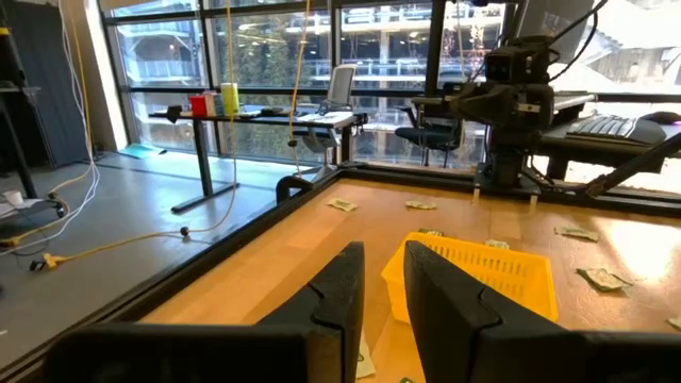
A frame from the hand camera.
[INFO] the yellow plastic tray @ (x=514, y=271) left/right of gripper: right
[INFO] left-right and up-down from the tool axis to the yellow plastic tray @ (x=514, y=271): right: 0.179m, down: 0.156m
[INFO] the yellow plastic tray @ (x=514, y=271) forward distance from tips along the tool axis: 0.234m
